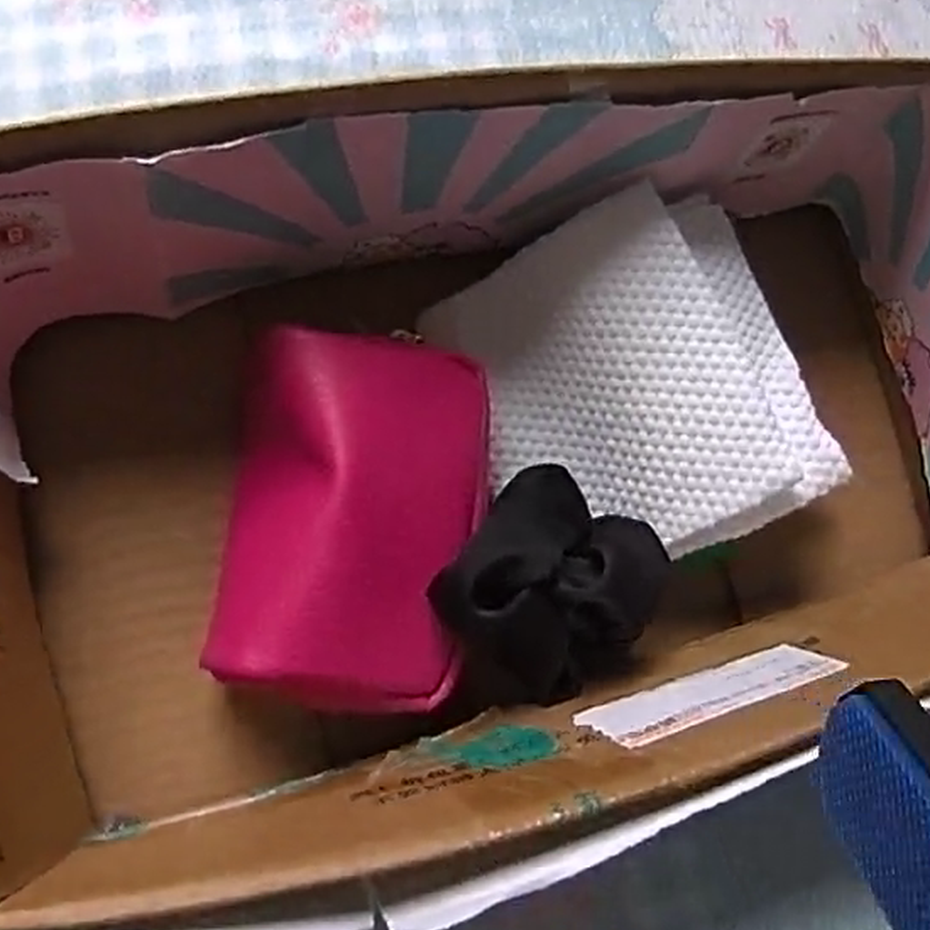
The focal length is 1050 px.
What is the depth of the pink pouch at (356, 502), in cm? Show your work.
Actual size ≈ 9.8 cm
Endpoints: (323, 708), (383, 338)
Apparent size = sqrt((383 - 323)^2 + (708 - 338)^2) = 375 px
Distance from the camera = focal length * actual size / apparent size = 1050 * 9.8 / 375 = 27.4 cm
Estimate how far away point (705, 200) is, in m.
0.30
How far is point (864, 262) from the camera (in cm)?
34.5
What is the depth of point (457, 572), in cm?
24.9
